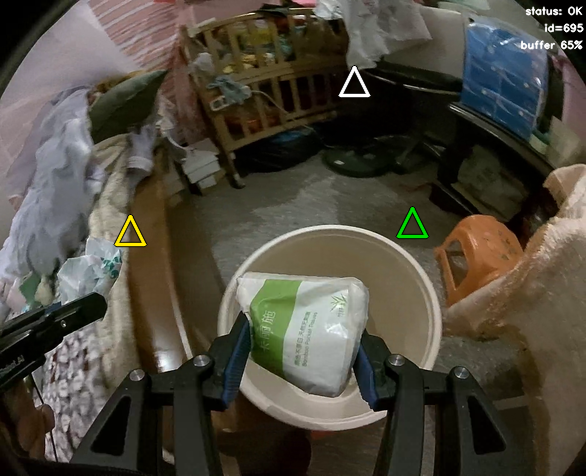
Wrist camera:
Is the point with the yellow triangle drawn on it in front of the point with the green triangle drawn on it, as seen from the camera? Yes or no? Yes.
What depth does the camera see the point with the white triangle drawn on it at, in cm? 81.8 centimetres.
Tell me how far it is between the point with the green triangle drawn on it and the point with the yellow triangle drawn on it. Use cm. 86.0 centimetres.
